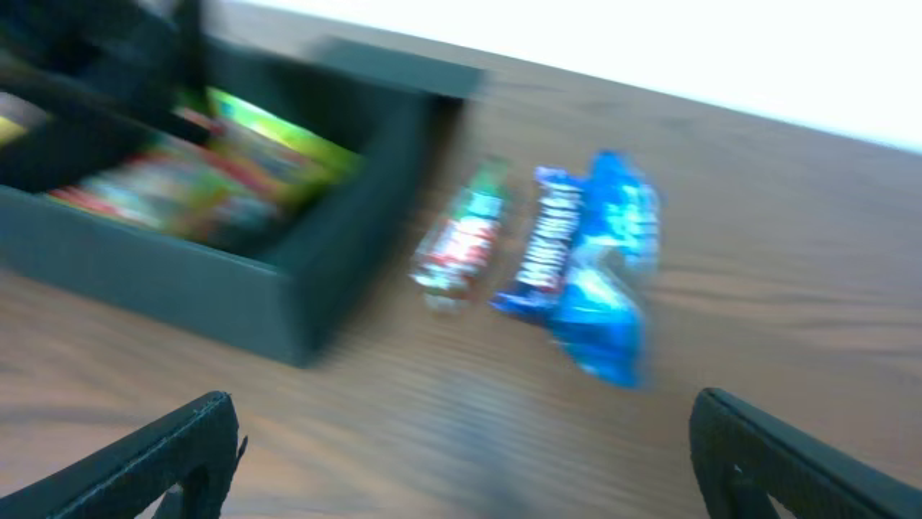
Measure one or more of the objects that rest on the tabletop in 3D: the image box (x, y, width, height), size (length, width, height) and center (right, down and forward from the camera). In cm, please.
- blue snack wrapper: [549, 151, 111, 237]; [19.6, 6.5, 4.7]; [10.8, -1.2, 31.8] cm

